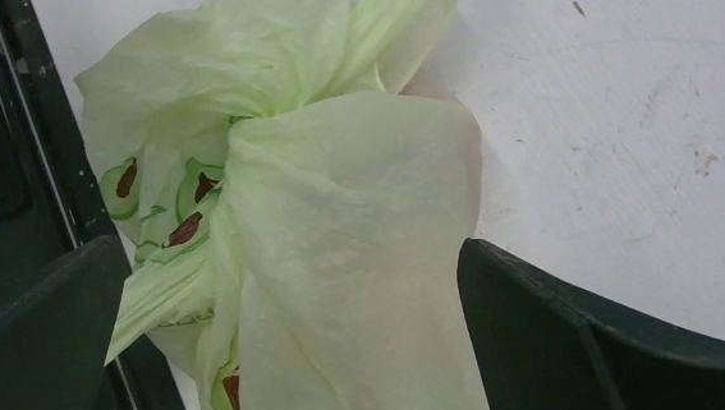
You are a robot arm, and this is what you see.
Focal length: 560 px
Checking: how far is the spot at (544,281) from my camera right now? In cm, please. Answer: 11.4
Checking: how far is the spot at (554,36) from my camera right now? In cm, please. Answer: 38.1
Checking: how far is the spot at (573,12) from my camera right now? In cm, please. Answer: 38.5
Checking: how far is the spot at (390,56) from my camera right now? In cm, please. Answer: 27.3
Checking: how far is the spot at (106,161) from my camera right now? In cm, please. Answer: 25.7
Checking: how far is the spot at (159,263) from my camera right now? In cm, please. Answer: 25.0
